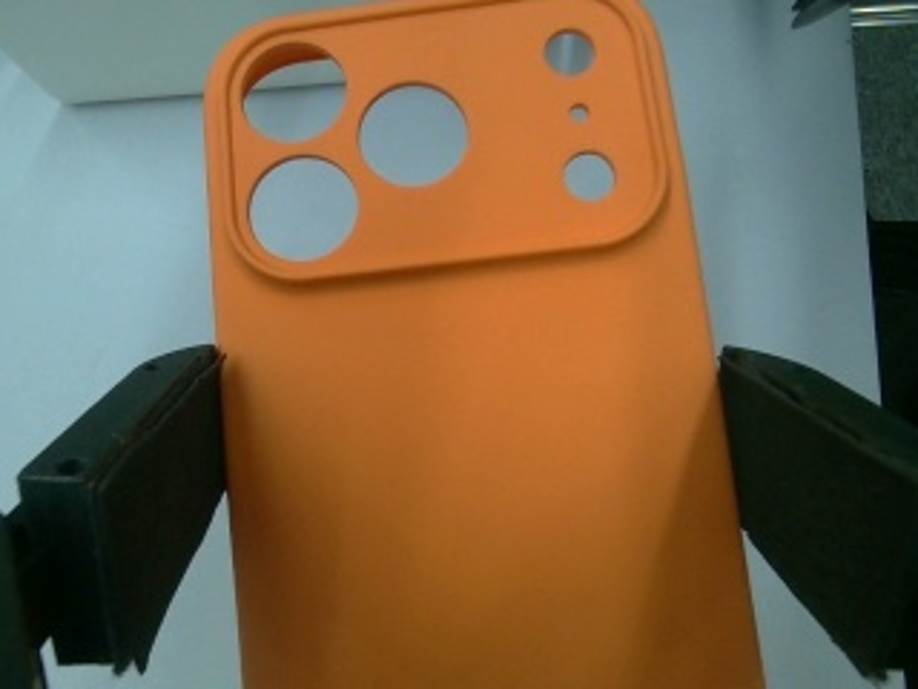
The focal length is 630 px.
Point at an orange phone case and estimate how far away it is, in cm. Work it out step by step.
Position in the image: (486, 529)
Edges: (228, 369), (706, 334)
Apparent size = √((706 − 228)² + (369 − 334)²) = 479 px
True size ≈ 6.6 cm
Depth = focal length × true size ÷ apparent size = 630 × 6.6 ÷ 479 = 8.7 cm
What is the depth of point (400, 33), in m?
0.090
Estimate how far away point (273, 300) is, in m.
0.088
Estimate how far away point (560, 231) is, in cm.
8.5
